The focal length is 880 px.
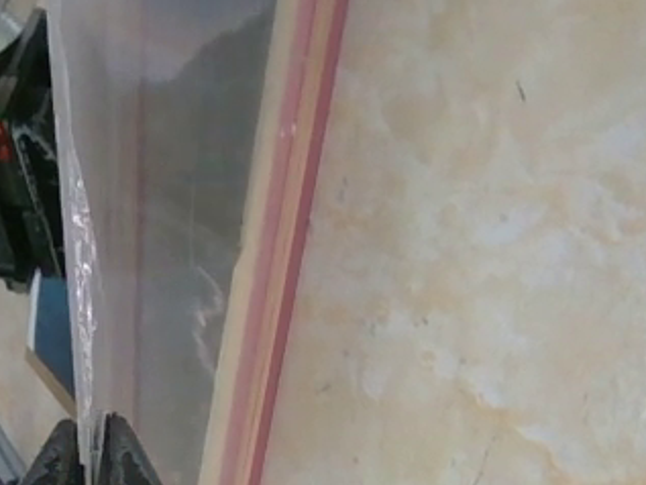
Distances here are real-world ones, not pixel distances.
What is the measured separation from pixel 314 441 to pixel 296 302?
6.1cm

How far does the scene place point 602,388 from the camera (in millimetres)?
276

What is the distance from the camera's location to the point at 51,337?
25.05 inches

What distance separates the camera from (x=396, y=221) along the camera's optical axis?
13.62 inches

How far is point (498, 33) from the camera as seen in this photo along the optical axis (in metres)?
0.31

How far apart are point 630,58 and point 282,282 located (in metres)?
0.17

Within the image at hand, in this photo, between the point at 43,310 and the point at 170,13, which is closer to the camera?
the point at 170,13

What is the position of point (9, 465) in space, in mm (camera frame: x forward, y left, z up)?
(733, 275, -198)

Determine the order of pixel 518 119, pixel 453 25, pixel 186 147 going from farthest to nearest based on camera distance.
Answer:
pixel 186 147
pixel 453 25
pixel 518 119

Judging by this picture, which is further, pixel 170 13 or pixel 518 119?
pixel 170 13

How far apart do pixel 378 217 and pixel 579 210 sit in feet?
0.29

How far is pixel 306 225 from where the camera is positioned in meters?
0.39

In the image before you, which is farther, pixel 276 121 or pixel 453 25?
pixel 276 121

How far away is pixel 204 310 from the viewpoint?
409 millimetres

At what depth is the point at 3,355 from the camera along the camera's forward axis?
29.43 inches

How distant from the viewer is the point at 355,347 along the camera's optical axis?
36.2 centimetres

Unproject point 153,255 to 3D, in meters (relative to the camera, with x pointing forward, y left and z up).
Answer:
(0.417, 0.081, -0.006)

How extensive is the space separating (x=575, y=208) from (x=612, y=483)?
0.263ft

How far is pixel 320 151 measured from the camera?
0.38 metres

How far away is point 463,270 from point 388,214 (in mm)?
43

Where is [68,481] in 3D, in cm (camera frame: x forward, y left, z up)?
(10.3, 3.1, -3.0)

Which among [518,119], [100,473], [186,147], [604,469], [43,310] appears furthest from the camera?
[43,310]

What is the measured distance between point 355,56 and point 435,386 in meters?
0.13
